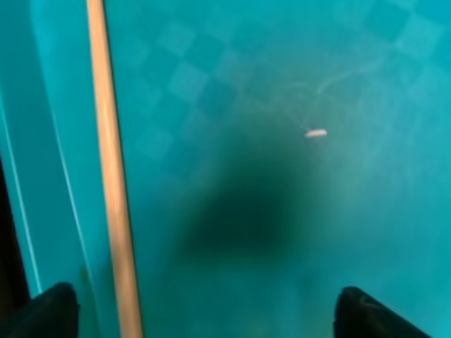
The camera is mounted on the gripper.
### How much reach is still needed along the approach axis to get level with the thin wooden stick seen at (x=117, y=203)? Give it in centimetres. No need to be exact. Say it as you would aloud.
six centimetres

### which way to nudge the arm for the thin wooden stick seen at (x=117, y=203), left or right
left

